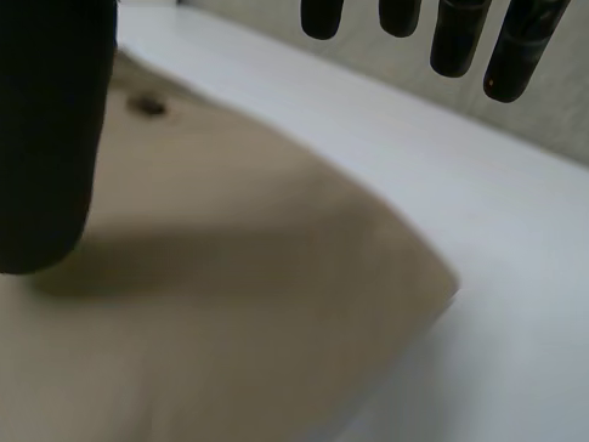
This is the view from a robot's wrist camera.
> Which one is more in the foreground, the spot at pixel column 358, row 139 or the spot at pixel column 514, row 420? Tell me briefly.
Going with the spot at pixel column 514, row 420.
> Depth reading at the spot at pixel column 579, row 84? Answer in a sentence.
It's 50.7cm away.
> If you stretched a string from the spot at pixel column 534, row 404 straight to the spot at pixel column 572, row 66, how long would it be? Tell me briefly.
42.9cm or so.
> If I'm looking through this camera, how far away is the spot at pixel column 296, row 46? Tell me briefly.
Close to 73.9cm.
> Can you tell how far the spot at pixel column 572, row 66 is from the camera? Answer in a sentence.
That's 50.6cm.
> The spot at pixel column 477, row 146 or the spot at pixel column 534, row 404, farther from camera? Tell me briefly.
The spot at pixel column 477, row 146.
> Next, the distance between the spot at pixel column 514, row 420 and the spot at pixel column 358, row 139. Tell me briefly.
Best guess: 30.0cm.
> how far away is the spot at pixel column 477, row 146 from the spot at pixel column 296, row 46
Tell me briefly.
Around 35.5cm, point to point.
